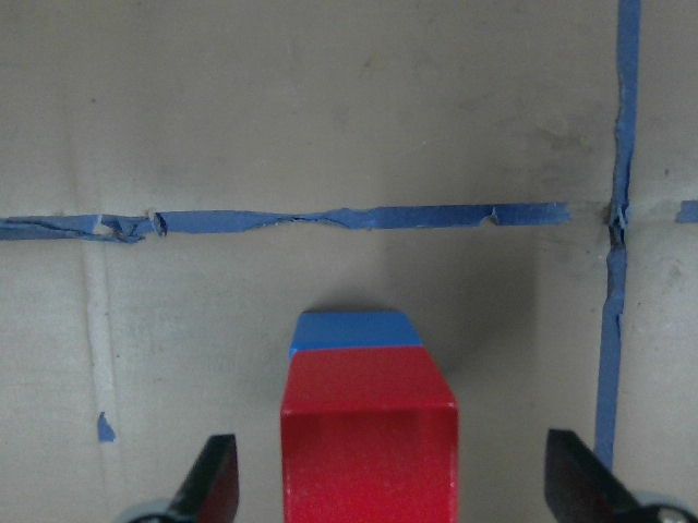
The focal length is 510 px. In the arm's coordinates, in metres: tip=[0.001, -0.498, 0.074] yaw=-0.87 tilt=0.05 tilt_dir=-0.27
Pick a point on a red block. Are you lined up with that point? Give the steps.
Red block: at (369, 414)
Spot straight below the gripper: (388, 443)
Error right in the image ≈ -0.007 m
Error up in the image ≈ 0.018 m
Image right, in the arm's axes = (cos(yaw), sin(yaw)) = (cos(-0.87), sin(-0.87)) = (0.645, -0.764)
Image up, in the arm's axes = (-sin(yaw), cos(yaw)) = (0.764, 0.645)
Move = error right × image right + error up × image up = -0.007 × (0.645, -0.764) + 0.018 × (0.764, 0.645) = (0.009, 0.017) m
New position = tip + move = (0.001, -0.498) + (0.009, 0.017) = (0.010, -0.481) m
Length of the move = √(0.009² + 0.017²) = 0.019 m
Lined up (within 0.02 m)? 0.019 < 0.02, so yes
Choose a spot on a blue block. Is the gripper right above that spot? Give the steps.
Blue block: at (319, 329)
Spot straight below the gripper: (388, 443)
Error right in the image ≈ -0.023 m
Error up in the image ≈ 0.026 m
Image right, in the arm's axes = (cos(yaw), sin(yaw)) = (cos(-0.87), sin(-0.87)) = (0.645, -0.764)
Image up, in the arm's axes = (-sin(yaw), cos(yaw)) = (0.764, 0.645)
Move = error right × image right + error up × image up = -0.023 × (0.645, -0.764) + 0.026 × (0.764, 0.645) = (0.005, 0.034) m
New position = tip + move = (0.001, -0.498) + (0.005, 0.034) = (0.006, -0.464) m
Length of the move = √(0.005² + 0.034²) = 0.034 m
Lined up (within 0.02 m)? 0.034 ≥ 0.02, so no
